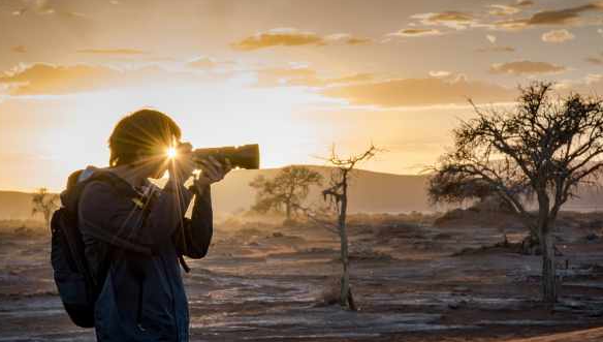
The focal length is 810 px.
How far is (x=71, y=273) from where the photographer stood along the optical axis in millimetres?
3446

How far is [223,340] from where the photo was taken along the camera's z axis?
1511 centimetres

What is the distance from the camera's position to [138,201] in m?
3.37

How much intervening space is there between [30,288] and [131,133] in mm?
23519

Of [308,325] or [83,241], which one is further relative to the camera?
[308,325]

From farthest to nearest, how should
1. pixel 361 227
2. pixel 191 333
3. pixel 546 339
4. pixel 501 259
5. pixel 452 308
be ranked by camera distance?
pixel 361 227, pixel 501 259, pixel 452 308, pixel 191 333, pixel 546 339

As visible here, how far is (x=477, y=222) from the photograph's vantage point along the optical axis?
72395mm

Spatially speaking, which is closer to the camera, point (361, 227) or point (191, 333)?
point (191, 333)

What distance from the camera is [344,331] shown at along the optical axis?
1623cm

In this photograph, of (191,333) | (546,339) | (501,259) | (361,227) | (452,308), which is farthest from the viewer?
(361,227)

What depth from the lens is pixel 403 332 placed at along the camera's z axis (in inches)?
626

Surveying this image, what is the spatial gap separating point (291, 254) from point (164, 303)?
127 ft

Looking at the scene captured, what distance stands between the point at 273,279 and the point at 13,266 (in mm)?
13160

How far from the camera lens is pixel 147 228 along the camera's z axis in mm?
3306

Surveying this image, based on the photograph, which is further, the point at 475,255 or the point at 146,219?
the point at 475,255

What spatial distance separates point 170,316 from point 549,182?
60.7 feet

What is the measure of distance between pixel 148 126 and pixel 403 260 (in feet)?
110

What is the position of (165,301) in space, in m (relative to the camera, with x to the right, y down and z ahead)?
(-0.57, 0.55, 3.39)

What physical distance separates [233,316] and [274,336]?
3389mm

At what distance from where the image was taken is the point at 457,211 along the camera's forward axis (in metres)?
76.5

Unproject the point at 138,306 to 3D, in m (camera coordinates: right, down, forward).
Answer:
(-0.68, 0.56, 3.36)

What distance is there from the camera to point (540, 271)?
30178mm

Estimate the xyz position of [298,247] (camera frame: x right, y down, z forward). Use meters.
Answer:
(-0.16, 4.64, 49.12)
